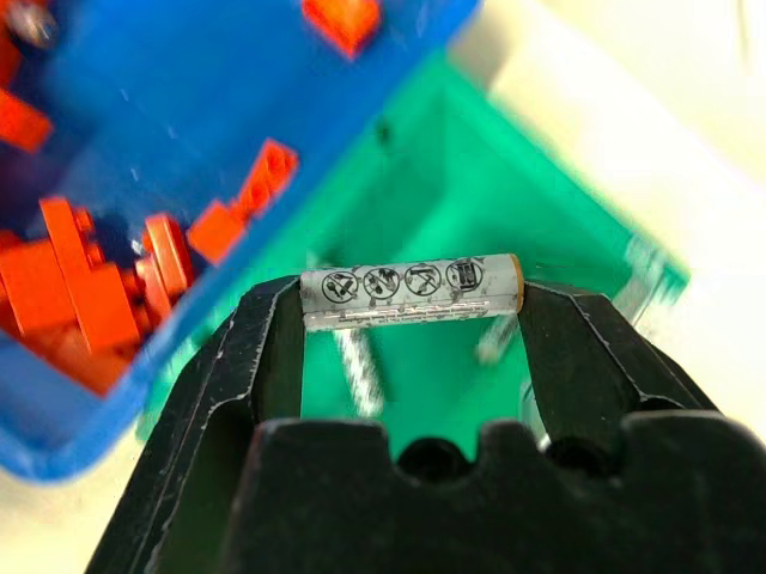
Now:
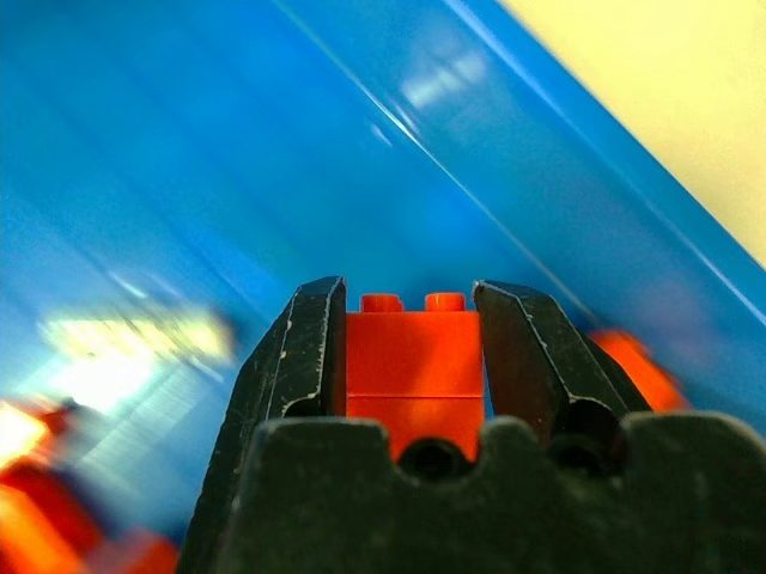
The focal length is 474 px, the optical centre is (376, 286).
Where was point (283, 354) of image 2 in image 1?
on the gripper
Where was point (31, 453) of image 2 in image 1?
out of view
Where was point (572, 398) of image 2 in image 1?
on the gripper
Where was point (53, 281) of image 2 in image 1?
out of view
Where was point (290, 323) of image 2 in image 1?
on the gripper
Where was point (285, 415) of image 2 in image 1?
on the gripper
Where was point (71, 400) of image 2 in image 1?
out of view
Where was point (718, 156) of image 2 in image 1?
out of view
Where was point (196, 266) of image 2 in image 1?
out of view
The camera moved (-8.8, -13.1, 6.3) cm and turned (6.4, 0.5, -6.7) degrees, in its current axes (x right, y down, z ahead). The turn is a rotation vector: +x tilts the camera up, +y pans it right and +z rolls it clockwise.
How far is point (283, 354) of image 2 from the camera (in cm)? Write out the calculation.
Same point in image 1: it moves with the camera, so can't triangulate
Estimated depth ≈ 6.8 cm
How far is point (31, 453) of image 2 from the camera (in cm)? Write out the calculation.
Same point in image 1: out of view, so can't triangulate
Estimated depth ≈ 13.1 cm
